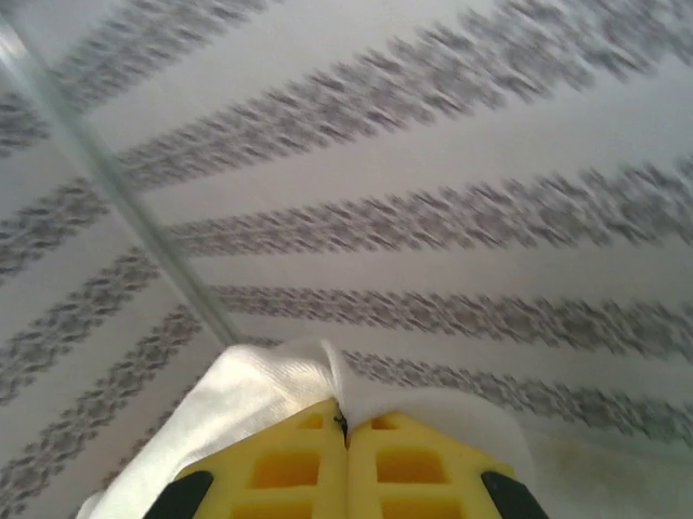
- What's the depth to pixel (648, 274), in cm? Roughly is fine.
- 35 centimetres
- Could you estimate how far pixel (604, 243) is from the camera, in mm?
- 353 millimetres
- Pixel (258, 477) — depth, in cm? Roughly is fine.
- 7 centimetres
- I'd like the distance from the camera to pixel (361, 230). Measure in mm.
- 493 millimetres
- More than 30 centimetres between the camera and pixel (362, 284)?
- Yes
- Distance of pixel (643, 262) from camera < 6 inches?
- No
